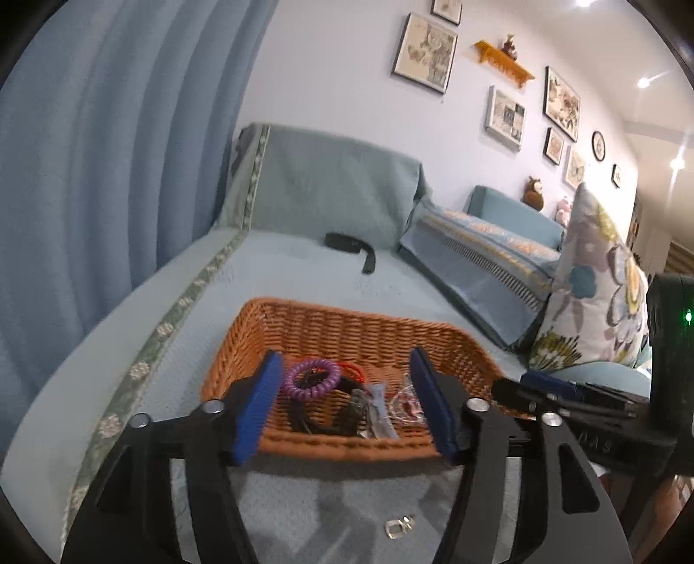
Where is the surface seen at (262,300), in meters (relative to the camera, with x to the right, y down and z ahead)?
(-0.098, 0.016, 0.296)

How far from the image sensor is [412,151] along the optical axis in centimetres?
117.5

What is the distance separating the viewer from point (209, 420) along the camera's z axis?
0.068 meters

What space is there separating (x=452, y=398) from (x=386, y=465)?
0.538 ft

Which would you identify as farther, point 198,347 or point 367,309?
point 367,309

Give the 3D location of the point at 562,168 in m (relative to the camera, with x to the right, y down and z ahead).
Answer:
(1.583, -0.872, 1.329)

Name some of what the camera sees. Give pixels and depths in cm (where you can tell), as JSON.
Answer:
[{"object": "blue curtain", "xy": [109, 152]}, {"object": "purple spiral hair tie", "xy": [310, 378]}, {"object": "folded striped blanket", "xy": [481, 256], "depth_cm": 66.4}, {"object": "floral cushion", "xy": [598, 295]}, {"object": "black strap", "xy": [348, 245], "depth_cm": 95.4}, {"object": "orange wicker basket", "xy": [269, 321], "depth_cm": 30.0}]

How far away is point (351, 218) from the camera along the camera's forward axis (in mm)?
1049

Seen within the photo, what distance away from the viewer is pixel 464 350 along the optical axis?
31.8 centimetres

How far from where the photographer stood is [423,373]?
10.4 centimetres

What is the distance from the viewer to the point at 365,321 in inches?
12.66

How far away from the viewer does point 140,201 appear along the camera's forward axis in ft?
1.429

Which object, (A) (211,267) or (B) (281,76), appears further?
(B) (281,76)

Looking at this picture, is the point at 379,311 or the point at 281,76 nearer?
the point at 379,311

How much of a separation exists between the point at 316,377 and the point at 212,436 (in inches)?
6.57

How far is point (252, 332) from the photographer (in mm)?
270

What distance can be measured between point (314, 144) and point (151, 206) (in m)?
0.707

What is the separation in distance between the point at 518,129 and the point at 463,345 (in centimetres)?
161.3
